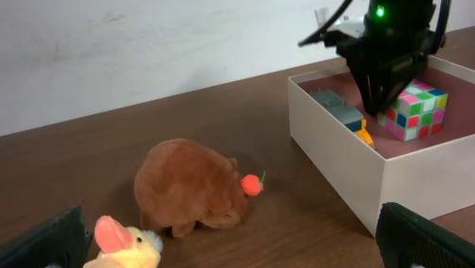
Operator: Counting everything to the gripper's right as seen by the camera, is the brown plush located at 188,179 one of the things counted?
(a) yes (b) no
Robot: b
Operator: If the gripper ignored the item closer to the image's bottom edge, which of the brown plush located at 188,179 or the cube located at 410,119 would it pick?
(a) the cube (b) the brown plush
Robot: a
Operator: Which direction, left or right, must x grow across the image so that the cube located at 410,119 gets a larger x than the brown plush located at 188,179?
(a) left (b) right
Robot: b
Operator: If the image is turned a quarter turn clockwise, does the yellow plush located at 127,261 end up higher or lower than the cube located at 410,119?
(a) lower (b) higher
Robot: b
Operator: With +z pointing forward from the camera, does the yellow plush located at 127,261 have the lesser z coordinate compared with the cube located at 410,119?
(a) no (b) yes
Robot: b
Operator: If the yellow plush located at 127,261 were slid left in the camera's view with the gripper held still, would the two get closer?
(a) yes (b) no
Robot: b
